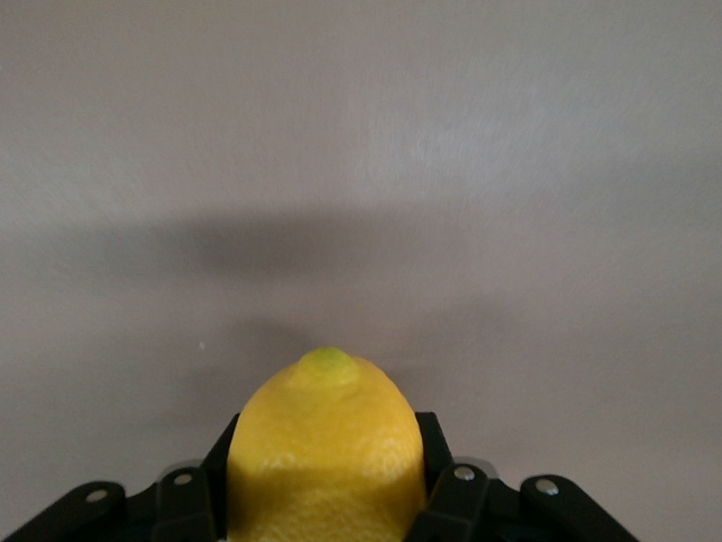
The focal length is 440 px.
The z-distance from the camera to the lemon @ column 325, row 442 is 12 cm.
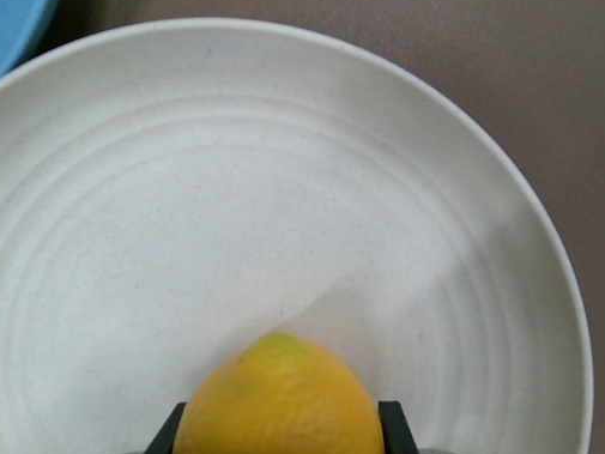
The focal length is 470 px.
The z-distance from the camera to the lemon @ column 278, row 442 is 11 cm.
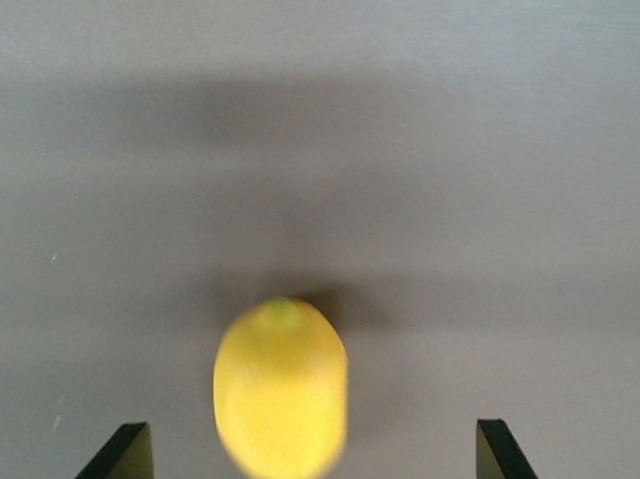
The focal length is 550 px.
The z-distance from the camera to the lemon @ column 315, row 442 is 24 cm.
